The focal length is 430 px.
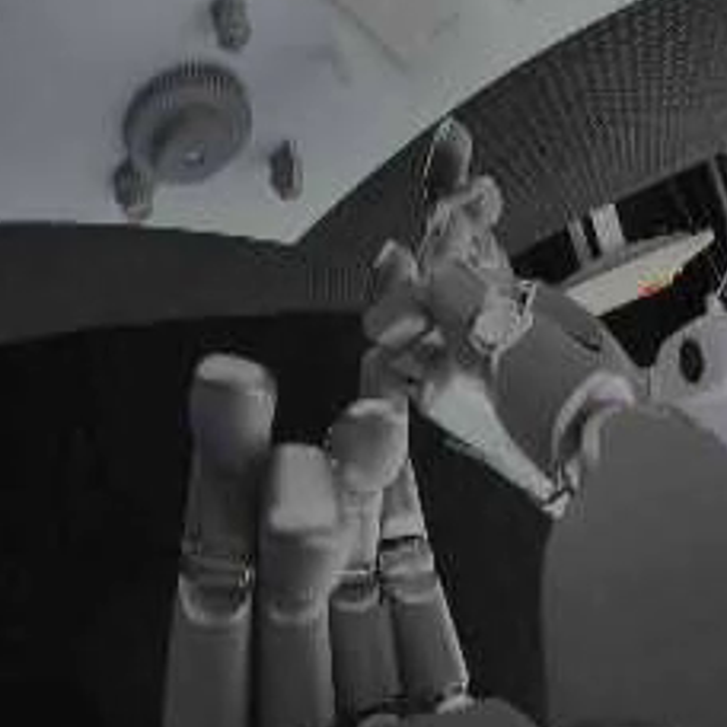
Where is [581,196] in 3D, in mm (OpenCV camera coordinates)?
(271, -184, 496)

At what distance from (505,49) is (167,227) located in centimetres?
23.0

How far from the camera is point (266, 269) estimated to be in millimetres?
399

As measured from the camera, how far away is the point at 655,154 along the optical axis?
41.9 centimetres

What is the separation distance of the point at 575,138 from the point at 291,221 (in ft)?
0.869

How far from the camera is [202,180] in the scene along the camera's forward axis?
217 mm

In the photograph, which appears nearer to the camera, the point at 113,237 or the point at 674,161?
the point at 113,237

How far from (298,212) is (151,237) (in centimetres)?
10.8

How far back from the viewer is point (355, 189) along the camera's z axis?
338 millimetres

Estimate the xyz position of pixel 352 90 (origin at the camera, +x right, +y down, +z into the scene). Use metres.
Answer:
(-0.011, -0.123, 0.232)

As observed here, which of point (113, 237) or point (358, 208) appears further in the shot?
point (358, 208)

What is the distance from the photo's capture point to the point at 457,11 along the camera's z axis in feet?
0.639

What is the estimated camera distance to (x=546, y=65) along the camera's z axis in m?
0.258

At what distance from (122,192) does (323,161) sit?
0.128 meters

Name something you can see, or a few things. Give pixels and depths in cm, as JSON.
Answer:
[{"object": "gear", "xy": [186, 116], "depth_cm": 18.4}]

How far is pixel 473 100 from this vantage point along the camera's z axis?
0.280 m

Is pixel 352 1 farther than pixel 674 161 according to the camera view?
No

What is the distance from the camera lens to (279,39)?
183 millimetres
